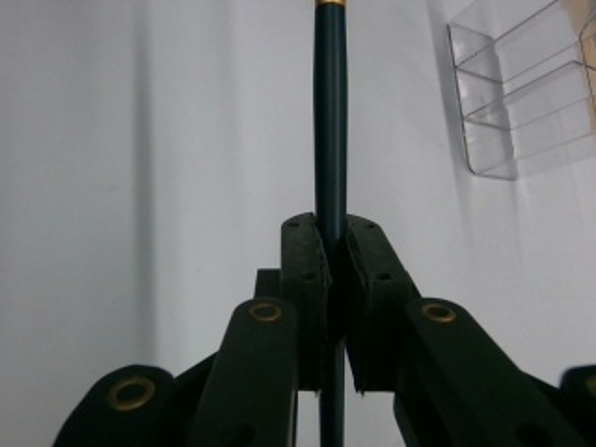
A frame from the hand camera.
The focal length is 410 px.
For this image, determine the depth of the slim brush at (330, 140).
Roughly 8.0 cm from the viewpoint.
Along the viewing direction, how far away is pixel (47, 97)?
Close to 17.1 cm.
camera to pixel (393, 306) distance pls
It's 7.3 cm away.
Of pixel (198, 228) and pixel (513, 419), which sits deeper in the scene?
I think pixel (198, 228).
Depth estimate for pixel (177, 270), please.
About 18.3 cm from the camera.
what is distance between pixel (159, 38) and the slim brush at (330, 140)
That's roughly 16.1 cm.
I want to know how far pixel (576, 198) is from the camera.
I'd estimate 35.6 cm.
What's the camera's distance to pixel (159, 38)?
Roughly 20.0 cm.
